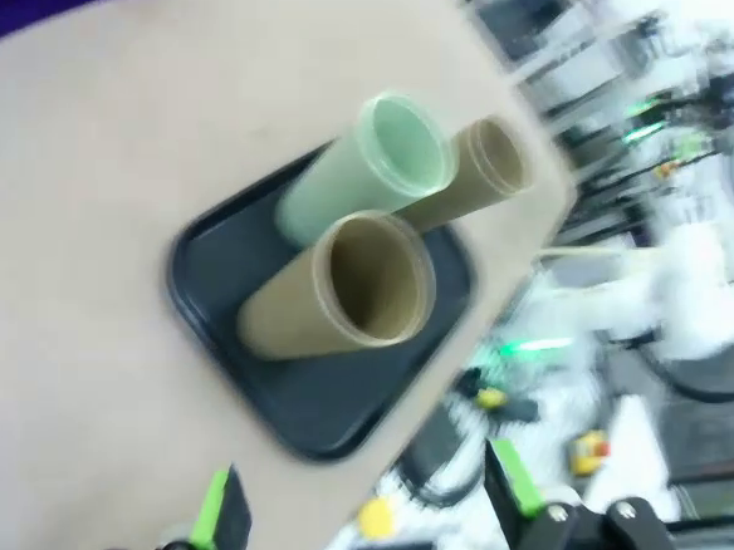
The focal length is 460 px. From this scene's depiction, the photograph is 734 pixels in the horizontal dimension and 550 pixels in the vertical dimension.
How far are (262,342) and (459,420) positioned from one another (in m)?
0.466

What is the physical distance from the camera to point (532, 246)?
0.708 meters

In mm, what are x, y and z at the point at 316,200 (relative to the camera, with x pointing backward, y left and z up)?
(-371, 42, 62)

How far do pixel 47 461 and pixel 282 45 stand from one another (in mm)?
477

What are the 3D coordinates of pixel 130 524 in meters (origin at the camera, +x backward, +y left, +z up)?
(-0.277, 0.181, -0.188)

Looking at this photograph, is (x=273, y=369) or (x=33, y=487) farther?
(x=273, y=369)

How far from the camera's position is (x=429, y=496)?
2.080ft

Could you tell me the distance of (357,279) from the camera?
0.348m

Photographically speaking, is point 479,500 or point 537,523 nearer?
point 537,523

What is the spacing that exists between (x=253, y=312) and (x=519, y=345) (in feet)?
1.973

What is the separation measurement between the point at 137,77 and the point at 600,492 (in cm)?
109.7

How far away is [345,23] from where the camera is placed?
1.809 feet

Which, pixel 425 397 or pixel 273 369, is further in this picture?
pixel 425 397

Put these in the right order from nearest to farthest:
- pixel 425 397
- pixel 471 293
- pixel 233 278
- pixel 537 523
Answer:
pixel 537 523, pixel 233 278, pixel 425 397, pixel 471 293

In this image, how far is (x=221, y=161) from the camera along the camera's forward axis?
40.2 cm

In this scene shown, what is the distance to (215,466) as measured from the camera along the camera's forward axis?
334 millimetres

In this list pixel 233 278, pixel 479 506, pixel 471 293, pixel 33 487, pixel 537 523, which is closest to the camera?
pixel 537 523

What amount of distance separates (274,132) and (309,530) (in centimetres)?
38.8

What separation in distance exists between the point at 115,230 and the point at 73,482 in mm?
200

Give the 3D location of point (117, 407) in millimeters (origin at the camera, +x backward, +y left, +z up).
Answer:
(-299, 189, -99)

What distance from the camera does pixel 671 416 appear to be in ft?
8.677

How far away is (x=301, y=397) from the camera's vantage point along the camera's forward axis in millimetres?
391

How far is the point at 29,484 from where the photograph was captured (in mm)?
238
